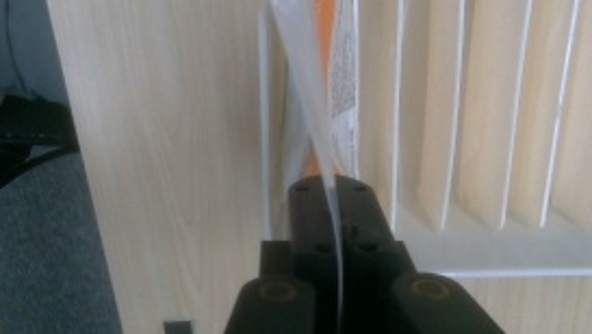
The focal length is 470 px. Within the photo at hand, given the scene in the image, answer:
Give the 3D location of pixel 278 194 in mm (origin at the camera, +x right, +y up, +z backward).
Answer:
(-12, -18, -311)

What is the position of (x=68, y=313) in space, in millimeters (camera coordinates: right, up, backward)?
(-490, -315, -987)

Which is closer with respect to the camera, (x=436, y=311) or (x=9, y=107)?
(x=436, y=311)

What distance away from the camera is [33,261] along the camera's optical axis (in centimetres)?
95.3

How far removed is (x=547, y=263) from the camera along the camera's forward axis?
9.29 inches

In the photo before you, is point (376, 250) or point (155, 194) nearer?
point (376, 250)

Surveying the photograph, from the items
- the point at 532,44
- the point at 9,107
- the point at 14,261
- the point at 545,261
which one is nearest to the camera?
the point at 545,261

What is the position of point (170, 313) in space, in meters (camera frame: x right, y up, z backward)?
(-0.092, -0.107, -0.339)

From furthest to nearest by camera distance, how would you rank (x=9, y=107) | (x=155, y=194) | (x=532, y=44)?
(x=9, y=107)
(x=155, y=194)
(x=532, y=44)

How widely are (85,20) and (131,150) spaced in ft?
0.268

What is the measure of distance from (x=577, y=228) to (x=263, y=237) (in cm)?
18.8

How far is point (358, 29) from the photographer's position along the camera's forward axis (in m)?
0.271

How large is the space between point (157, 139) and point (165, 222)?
0.058 m

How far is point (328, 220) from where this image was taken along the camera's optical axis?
92 mm

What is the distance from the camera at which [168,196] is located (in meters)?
0.311

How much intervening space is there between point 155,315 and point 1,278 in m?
0.814

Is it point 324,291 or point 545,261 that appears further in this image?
point 545,261

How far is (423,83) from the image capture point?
281mm

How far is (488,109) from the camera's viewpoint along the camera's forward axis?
271 millimetres

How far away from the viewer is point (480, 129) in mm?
277

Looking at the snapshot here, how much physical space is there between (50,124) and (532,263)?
16.72 inches

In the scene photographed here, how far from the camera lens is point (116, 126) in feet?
0.968

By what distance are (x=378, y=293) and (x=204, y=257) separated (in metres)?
0.262
